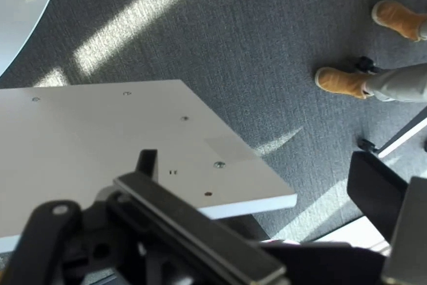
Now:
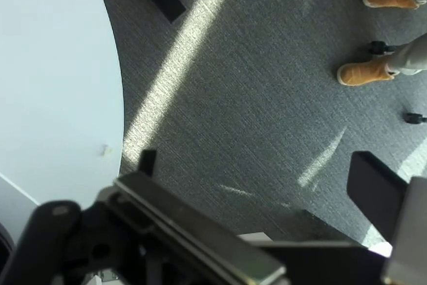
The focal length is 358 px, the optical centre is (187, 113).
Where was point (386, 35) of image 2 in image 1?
[377, 57]
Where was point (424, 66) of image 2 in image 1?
[397, 96]
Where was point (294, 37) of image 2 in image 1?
[292, 18]
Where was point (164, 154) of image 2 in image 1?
[118, 77]
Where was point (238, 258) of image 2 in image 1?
on the gripper
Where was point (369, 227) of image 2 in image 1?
[282, 227]
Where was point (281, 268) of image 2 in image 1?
on the gripper
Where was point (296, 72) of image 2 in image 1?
[279, 54]
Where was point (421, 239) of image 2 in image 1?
on the gripper
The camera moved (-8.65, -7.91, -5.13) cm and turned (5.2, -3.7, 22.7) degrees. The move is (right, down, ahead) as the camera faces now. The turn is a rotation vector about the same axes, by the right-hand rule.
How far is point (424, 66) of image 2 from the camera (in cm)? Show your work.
Same point in image 1: (397, 96)
Lens distortion: small
With the camera's turn undone = (397, 96) rotated by (-5.2, 3.7, -22.7) degrees = (409, 41)
Disparity in y = 41 - 66 = -25 px
Pixels from centre = 41 - 113 = -72 px
Depth = (focal length * move down - pixels from centre * move ahead) / disparity = (358 * (-7.91) - (-72) * (-5.13)) / (-25) = (-2831.78 - 369.36) / (-25) = -3201.14 / (-25) = 128.0 cm
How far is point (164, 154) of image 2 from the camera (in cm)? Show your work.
Same point in image 1: (118, 77)
Lens distortion: small
With the camera's turn undone = (118, 77) rotated by (-5.2, 3.7, -22.7) degrees = (139, 134)
Disparity in x = 139 - 164 = -25 px
Pixels from centre = 139 - 187 = -48 px
Depth = (focal length * move right - pixels from centre * move ahead) / disparity = (358 * (-8.65) - (-48) * (-5.13)) / (-25) = (-3096.7 - 246.24) / (-25) = -3342.94 / (-25) = 133.7 cm
